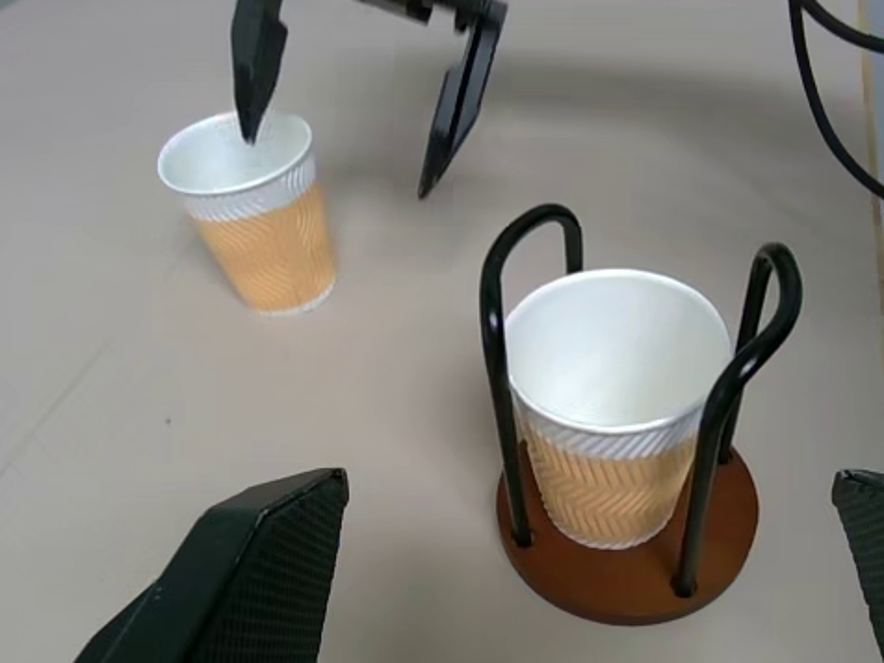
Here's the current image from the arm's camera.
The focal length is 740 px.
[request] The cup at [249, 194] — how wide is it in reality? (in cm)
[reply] 5.9 cm.
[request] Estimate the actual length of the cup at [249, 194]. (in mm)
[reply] 98 mm.
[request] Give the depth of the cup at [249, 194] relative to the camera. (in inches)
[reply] 12.8 in.
